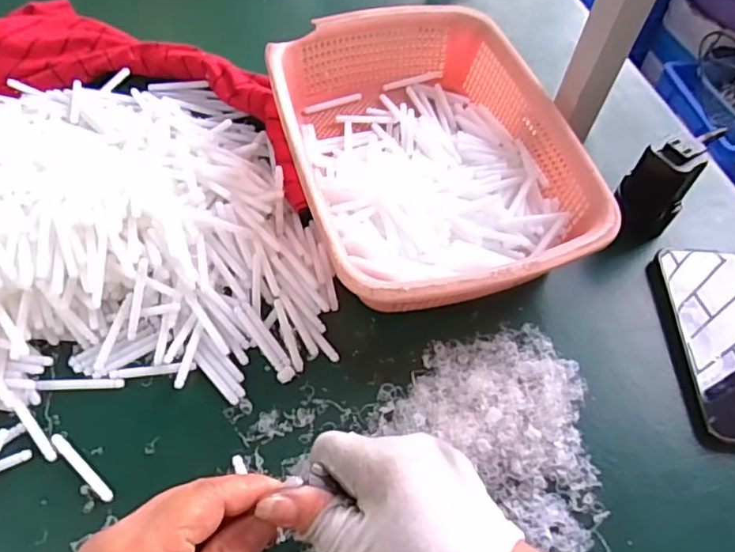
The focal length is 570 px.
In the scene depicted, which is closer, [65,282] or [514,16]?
[65,282]

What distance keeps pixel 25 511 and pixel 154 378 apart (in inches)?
4.24

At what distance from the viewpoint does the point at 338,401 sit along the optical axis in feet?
1.317

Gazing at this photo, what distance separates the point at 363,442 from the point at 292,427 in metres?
0.118

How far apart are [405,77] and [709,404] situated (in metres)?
0.392

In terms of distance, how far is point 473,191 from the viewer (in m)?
0.460

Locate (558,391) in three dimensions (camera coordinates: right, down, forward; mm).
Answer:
(129, 78, 386)

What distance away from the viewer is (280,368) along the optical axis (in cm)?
41.0

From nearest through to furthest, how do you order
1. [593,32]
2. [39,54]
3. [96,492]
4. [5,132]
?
[96,492] → [593,32] → [5,132] → [39,54]

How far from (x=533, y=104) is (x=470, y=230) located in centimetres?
13.4

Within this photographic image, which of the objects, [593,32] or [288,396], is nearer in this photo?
[288,396]

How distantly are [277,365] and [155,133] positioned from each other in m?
0.248

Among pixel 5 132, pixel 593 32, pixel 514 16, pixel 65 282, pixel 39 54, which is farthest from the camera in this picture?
pixel 514 16

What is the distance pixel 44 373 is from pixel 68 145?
201 millimetres

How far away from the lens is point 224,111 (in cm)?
55.1

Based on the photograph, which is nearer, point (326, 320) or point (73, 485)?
point (73, 485)

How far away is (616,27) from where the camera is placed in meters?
0.428

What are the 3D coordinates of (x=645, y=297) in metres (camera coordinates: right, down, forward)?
(0.225, 0.018, 0.463)

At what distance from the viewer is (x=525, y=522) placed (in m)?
0.353

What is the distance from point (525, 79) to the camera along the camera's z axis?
49.2 cm

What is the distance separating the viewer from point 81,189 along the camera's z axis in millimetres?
433

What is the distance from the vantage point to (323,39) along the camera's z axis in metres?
0.516

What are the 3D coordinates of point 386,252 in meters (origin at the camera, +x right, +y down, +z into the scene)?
(0.014, -0.017, 0.417)
